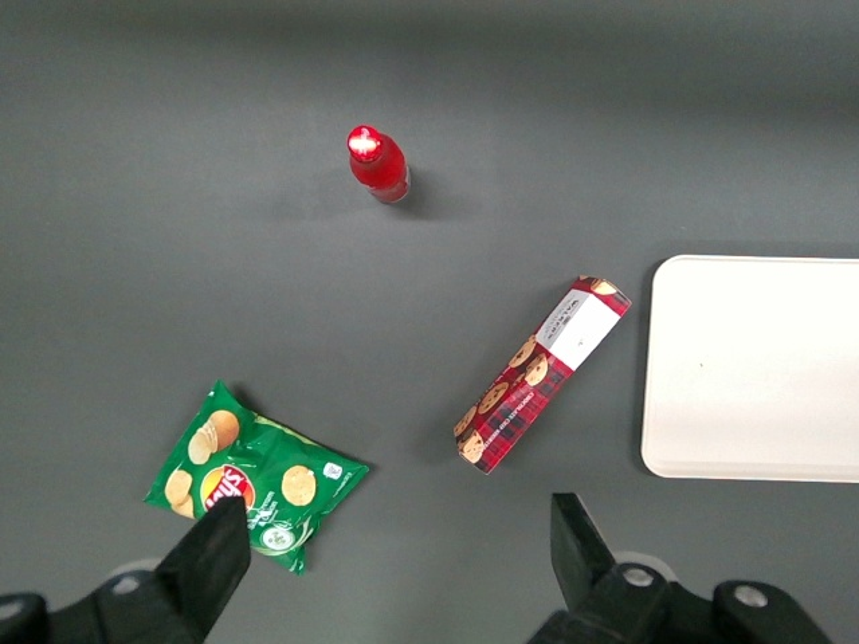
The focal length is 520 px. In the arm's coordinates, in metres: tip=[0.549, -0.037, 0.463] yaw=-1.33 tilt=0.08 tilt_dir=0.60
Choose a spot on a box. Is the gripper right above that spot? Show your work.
Box: at (542, 376)
Spot straight below the gripper: (432, 339)
Gap right in the picture: about 0.114 m
Gap up in the picture: about -0.029 m
Picture right, in the arm's axes = (cos(yaw), sin(yaw)) = (cos(-1.33), sin(-1.33)) = (0.238, -0.971)
Picture up, in the arm's axes = (-sin(yaw), cos(yaw)) = (0.971, 0.238)
Move = gap right * picture right + gap up * picture up = 0.114 * (0.238, -0.971) + (-0.029) * (0.971, 0.238) = (-0.001, -0.118) m
Goal = tip + move = (0.549, -0.037) + (-0.001, -0.118) = (0.548, -0.155) m
Length of the move = sqrt((-0.001)^2 + (-0.118)^2) = 0.118 m
Lined up (within 0.02 m)? 0.118 >= 0.02, so no
